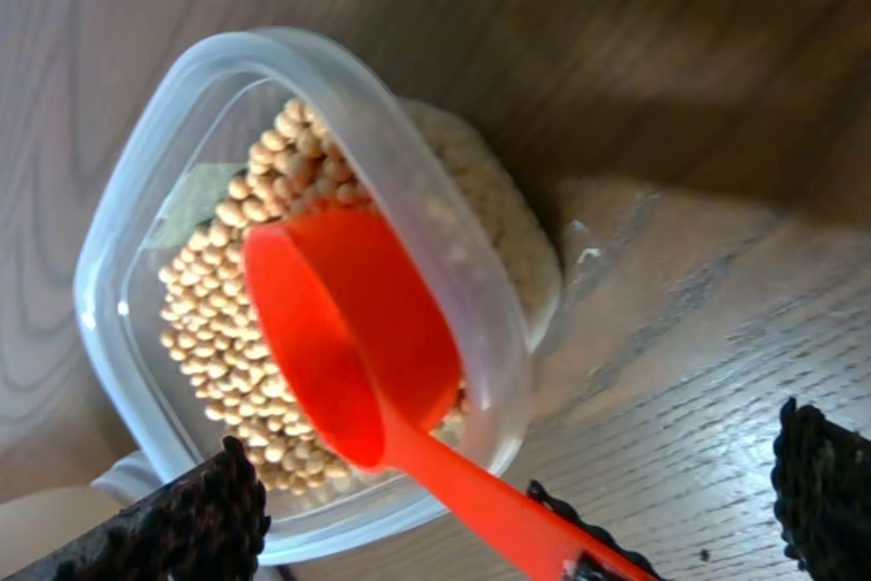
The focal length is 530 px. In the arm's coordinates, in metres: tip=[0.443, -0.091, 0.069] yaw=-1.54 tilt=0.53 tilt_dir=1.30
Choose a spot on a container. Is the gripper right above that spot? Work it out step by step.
Container: pixel (231, 81)
Where the gripper would land: (498, 480)
Offset right in the image ≈ -0.072 m
Offset up in the image ≈ 0.071 m
Image right, in the arm's axes = (cos(yaw), sin(yaw)) = (cos(-1.54), sin(-1.54)) = (0.031, -1.000)
Image up, in the arm's axes = (-sin(yaw), cos(yaw)) = (1.000, 0.031)
Move = offset right × image right + offset up × image up = -0.072 × (0.031, -1.000) + 0.071 × (1.000, 0.031) = (0.069, 0.074) m
Target = tip + move = (0.443, -0.091) + (0.069, 0.074) = (0.512, -0.017) m
Distance to move = √(0.069² + 0.074²) = 0.101 m
Lined up (within 0.02 m)? 0.101 ≥ 0.02, so no
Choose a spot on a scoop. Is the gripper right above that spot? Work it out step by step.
Scoop: pixel (355, 331)
Where the gripper would land: (498, 480)
Offset right in the image ≈ -0.033 m
Offset up in the image ≈ 0.022 m
Image right, in the arm's axes = (cos(yaw), sin(yaw)) = (cos(-1.54), sin(-1.54)) = (0.031, -1.000)
Image up, in the arm's axes = (-sin(yaw), cos(yaw)) = (1.000, 0.031)
Move = offset right × image right + offset up × image up = -0.033 × (0.031, -1.000) + 0.022 × (1.000, 0.031) = (0.021, 0.034) m
Target = tip + move = (0.443, -0.091) + (0.021, 0.034) = (0.464, -0.057) m
Distance to move = √(0.021² + 0.034²) = 0.040 m
Lined up (within 0.02 m)? 0.040 ≥ 0.02, so no
